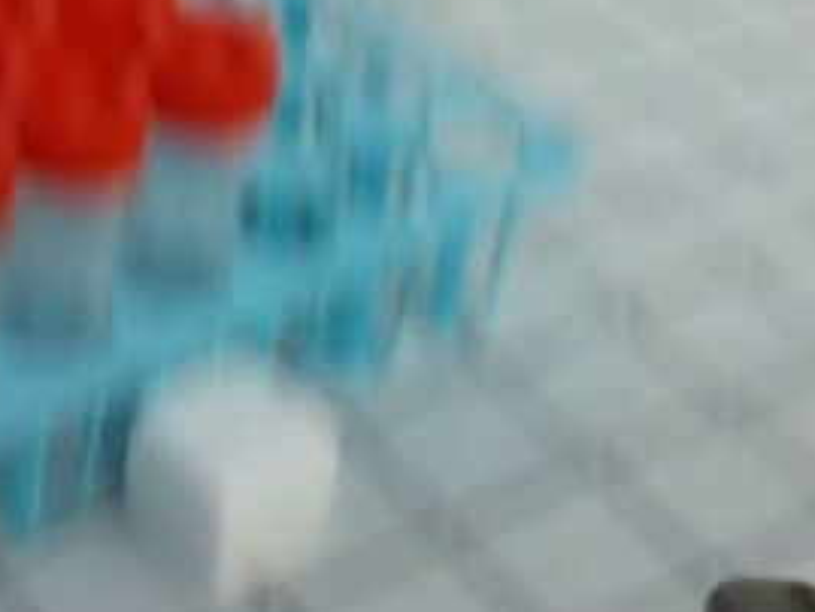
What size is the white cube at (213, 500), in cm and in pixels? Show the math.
Actual size ≈ 5.2 cm
Edges: (166, 564), (301, 384)
Size in pixels = √((301 - 166)² + (564 - 384)²) = 225 px
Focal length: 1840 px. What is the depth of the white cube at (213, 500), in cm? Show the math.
Depth = focal length · actual size / size in pixels = 1840 · 5.2 / 225 = 42.5 cm
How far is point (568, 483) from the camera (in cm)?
47.3
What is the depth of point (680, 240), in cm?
58.0
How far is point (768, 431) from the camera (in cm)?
50.7
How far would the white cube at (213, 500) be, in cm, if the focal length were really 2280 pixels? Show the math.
Depth = focal length · actual size / size in pixels = 2280 · 5.2 / 225 = 52.7 cm
